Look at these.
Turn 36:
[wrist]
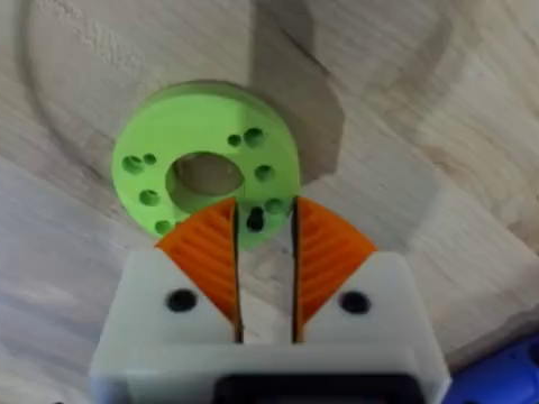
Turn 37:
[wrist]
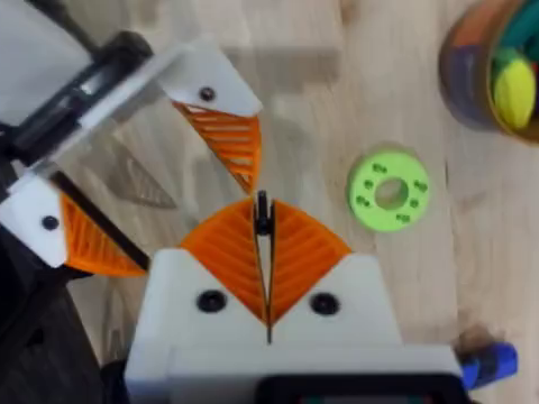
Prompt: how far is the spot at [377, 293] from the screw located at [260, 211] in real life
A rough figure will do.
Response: 7 centimeters.

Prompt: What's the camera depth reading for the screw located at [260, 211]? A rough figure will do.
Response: 19 centimeters.

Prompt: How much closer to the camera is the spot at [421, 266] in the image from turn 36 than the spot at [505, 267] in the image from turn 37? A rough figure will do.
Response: 26 centimeters.

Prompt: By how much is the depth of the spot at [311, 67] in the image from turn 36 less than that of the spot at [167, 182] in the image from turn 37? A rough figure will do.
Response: 25 centimeters.

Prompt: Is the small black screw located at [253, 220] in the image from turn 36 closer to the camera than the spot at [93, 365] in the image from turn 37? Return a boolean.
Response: True

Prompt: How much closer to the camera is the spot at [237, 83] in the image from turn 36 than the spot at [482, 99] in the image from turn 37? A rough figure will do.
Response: 17 centimeters.

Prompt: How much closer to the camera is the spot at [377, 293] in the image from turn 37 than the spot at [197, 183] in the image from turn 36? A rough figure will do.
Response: 7 centimeters.

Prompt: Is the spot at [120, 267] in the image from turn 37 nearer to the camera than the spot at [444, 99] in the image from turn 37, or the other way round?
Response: The spot at [120, 267] in the image from turn 37.

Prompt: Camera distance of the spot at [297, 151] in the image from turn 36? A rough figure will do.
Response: 20 centimeters.

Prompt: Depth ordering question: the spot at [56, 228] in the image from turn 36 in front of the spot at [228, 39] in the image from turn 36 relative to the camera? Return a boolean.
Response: False

